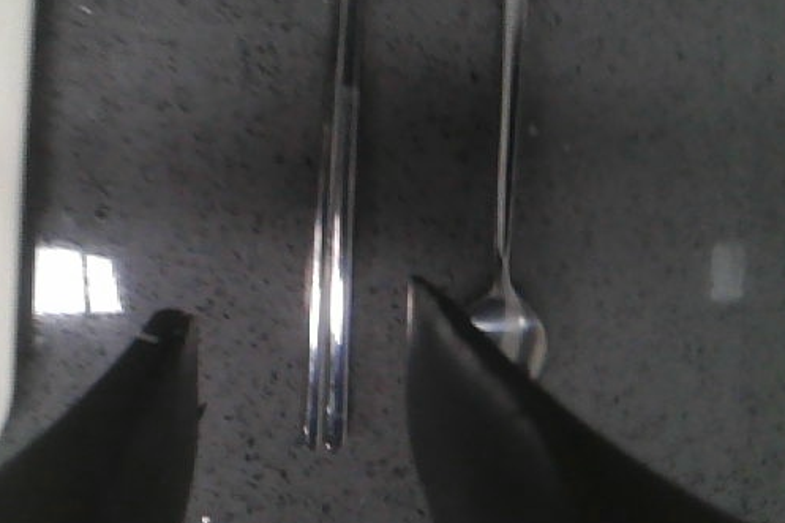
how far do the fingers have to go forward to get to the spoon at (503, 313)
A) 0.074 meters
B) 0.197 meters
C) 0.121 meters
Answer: C) 0.121 meters
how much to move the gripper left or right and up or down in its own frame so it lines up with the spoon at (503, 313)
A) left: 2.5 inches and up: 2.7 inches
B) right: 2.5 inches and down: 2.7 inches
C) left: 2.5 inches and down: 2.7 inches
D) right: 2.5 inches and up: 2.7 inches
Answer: B) right: 2.5 inches and down: 2.7 inches
